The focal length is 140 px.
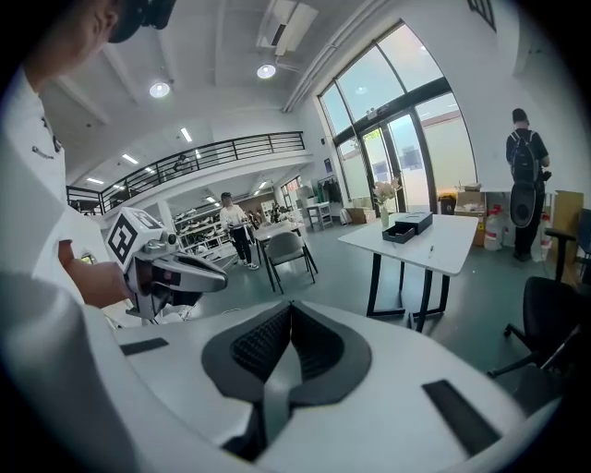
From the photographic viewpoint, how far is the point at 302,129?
475.5cm

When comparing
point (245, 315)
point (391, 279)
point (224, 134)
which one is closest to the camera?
point (245, 315)

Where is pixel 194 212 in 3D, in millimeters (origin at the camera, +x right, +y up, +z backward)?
(-3221, 639, -3958)

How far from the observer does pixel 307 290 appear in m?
1.683

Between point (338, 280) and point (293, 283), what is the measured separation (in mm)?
636

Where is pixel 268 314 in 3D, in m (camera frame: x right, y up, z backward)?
(-0.017, -0.054, -0.084)

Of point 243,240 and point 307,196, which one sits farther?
point 307,196

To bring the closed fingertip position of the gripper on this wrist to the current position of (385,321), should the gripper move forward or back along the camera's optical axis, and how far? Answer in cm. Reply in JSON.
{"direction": "forward", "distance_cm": 81.1}

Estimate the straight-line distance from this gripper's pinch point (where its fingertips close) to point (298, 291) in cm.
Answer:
175.9

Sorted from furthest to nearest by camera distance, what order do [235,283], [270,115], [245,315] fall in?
[270,115]
[235,283]
[245,315]

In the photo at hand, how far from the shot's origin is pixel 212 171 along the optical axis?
3.446 meters

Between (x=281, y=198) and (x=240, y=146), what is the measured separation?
2.604 m

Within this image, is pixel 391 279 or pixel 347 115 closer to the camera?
pixel 391 279

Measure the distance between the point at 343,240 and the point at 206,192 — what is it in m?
5.492

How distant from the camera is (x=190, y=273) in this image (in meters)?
0.158

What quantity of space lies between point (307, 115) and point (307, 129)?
0.554 metres

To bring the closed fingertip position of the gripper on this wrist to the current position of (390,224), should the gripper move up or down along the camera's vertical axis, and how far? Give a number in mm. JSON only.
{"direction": "up", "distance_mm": 116}

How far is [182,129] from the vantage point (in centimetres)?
333.8

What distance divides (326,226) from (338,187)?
132.3 centimetres

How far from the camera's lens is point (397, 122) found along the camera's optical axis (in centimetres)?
223.3

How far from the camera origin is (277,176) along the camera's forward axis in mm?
5433

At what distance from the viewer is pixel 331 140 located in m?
4.019

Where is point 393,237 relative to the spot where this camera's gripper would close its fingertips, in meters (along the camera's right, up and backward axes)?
(0.522, 0.026, -0.522)

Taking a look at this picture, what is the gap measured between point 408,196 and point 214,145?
574.4 centimetres

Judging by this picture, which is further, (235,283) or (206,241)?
(206,241)

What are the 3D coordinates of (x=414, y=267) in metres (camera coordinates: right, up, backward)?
(1.450, -0.420, -1.349)

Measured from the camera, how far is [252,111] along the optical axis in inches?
160.73
